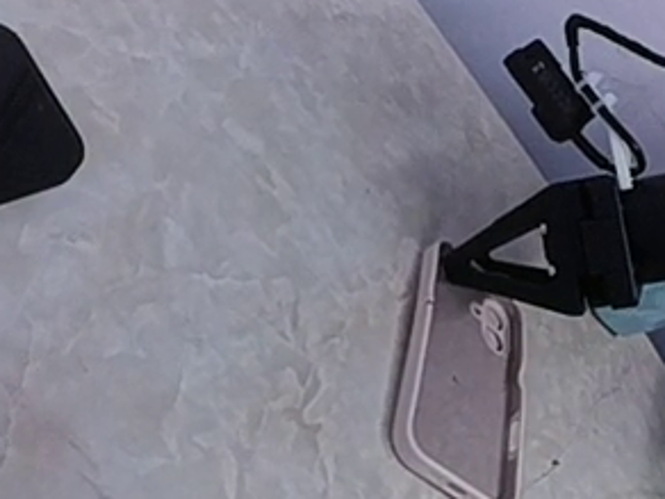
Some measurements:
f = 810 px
- range to the spot at pixel [593, 181]: 38 centimetres
- estimated 3D distance, the spot at pixel [124, 491] to the spot at pixel [253, 26]: 29 centimetres
- estimated 3D distance, the spot at pixel [618, 497] to the spot at pixel [593, 181]: 21 centimetres
- measured depth of the spot at pixel [422, 226]: 46 centimetres
- the spot at pixel [124, 491] distance from viewpoint: 24 centimetres
- the spot at pixel [12, 128] distance from viewpoint: 28 centimetres
- depth reading for the spot at pixel [35, 208]: 28 centimetres
- the spot at pixel [253, 26] depth value: 45 centimetres
